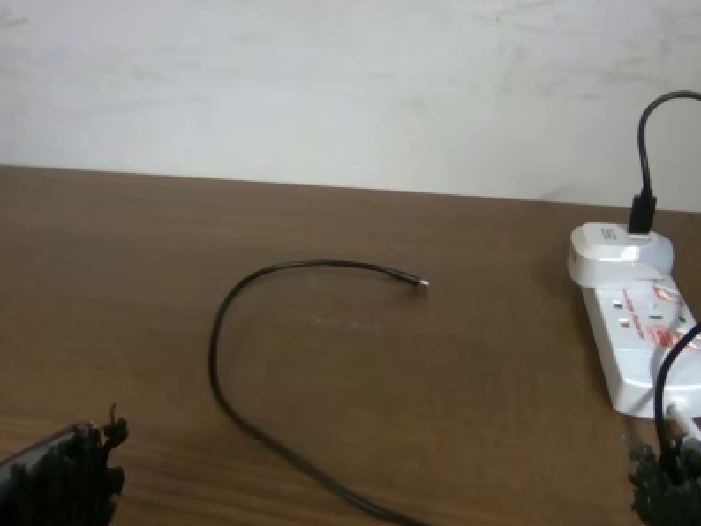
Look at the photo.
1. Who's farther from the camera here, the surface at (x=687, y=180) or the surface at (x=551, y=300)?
the surface at (x=687, y=180)
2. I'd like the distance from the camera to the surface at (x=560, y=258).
50.5 centimetres
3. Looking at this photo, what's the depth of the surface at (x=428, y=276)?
48.8 centimetres
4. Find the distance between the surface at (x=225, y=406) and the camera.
36.3 centimetres
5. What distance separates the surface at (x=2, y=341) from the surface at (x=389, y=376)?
28.4 centimetres
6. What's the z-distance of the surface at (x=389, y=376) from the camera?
38.0 centimetres
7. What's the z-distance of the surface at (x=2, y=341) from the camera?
43.3 centimetres
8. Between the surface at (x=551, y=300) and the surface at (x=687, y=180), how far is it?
24.6 centimetres
